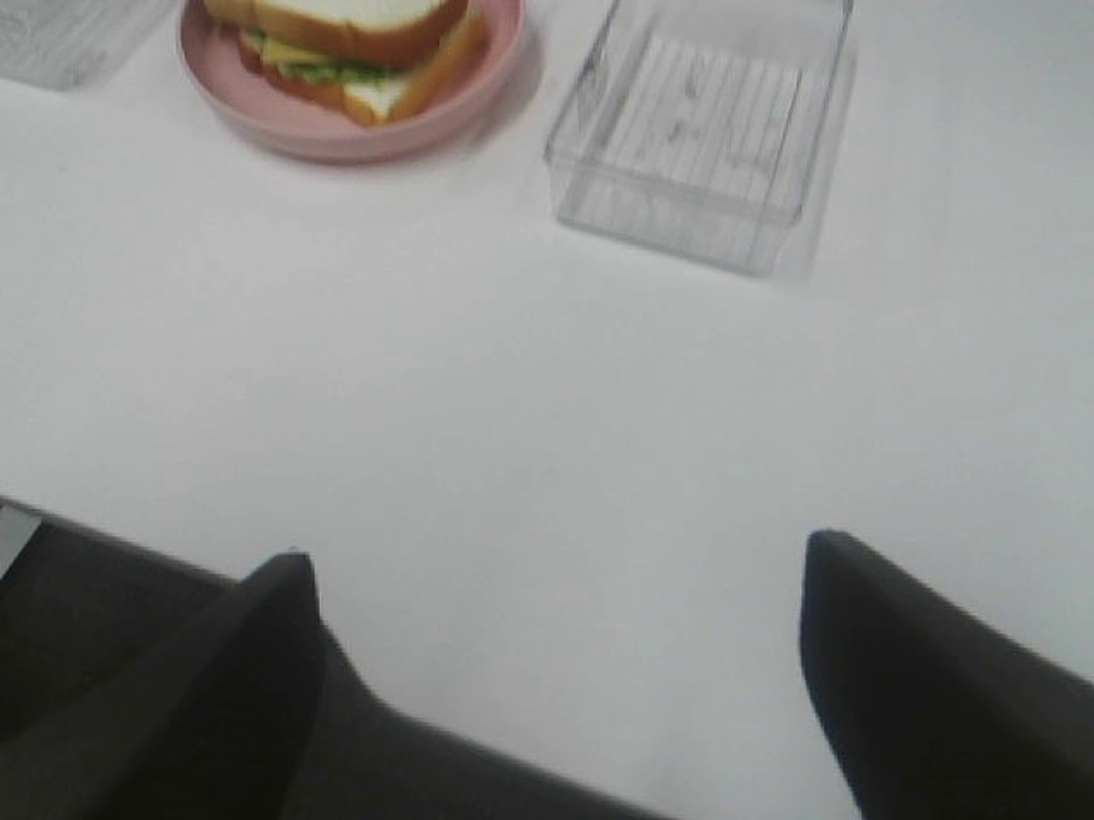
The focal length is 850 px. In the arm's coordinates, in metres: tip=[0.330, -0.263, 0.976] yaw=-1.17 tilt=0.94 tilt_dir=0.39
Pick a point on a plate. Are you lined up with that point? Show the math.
Plate: pixel (291, 127)
Where the gripper would land if lowered vertically: (522, 808)
Gap right in the picture ≈ -0.134 m
Gap up in the picture ≈ 0.349 m
Picture right, in the arm's axes = (cos(yaw), sin(yaw)) = (cos(-1.17), sin(-1.17)) = (0.390, -0.921)
Picture up, in the arm's axes = (-sin(yaw), cos(yaw)) = (0.921, 0.390)
Move = gap right * picture right + gap up * picture up = -0.134 * (0.390, -0.921) + 0.349 * (0.921, 0.390) = (0.269, 0.260) m
Target = tip + move = (0.330, -0.263) + (0.269, 0.260) = (0.599, -0.003) m
Distance to move = sqrt(0.269^2 + 0.260^2) = 0.374 m
Lined up (within 0.02 m)? 0.374 >= 0.02, so no
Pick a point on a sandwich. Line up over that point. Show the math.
Sandwich: pixel (373, 60)
Where the gripper would land if lowered vertically: (522, 808)
Gap right in the picture ≈ -0.084 m
Gap up in the picture ≈ 0.365 m
Picture right, in the arm's axes = (cos(yaw), sin(yaw)) = (cos(-1.17), sin(-1.17)) = (0.390, -0.921)
Picture up, in the arm's axes = (-sin(yaw), cos(yaw)) = (0.921, 0.390)
Move = gap right * picture right + gap up * picture up = -0.084 * (0.390, -0.921) + 0.365 * (0.921, 0.390) = (0.303, 0.220) m
Target = tip + move = (0.330, -0.263) + (0.303, 0.220) = (0.633, -0.043) m
Distance to move = sqrt(0.303^2 + 0.220^2) = 0.374 m
Already lined up (within 0.02 m)? 0.374 >= 0.02, so no
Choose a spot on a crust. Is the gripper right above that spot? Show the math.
Crust: pixel (404, 46)
Where the gripper would land if lowered vertically: (522, 808)
Gap right in the picture ≈ -0.068 m
Gap up in the picture ≈ 0.369 m
Picture right, in the arm's axes = (cos(yaw), sin(yaw)) = (cos(-1.17), sin(-1.17)) = (0.390, -0.921)
Picture up, in the arm's axes = (-sin(yaw), cos(yaw)) = (0.921, 0.390)
Move = gap right * picture right + gap up * picture up = -0.068 * (0.390, -0.921) + 0.369 * (0.921, 0.390) = (0.313, 0.207) m
Target = tip + move = (0.330, -0.263) + (0.313, 0.207) = (0.643, -0.056) m
Distance to move = sqrt(0.313^2 + 0.207^2) = 0.375 m
Lined up (within 0.02 m)? 0.375 >= 0.02, so no
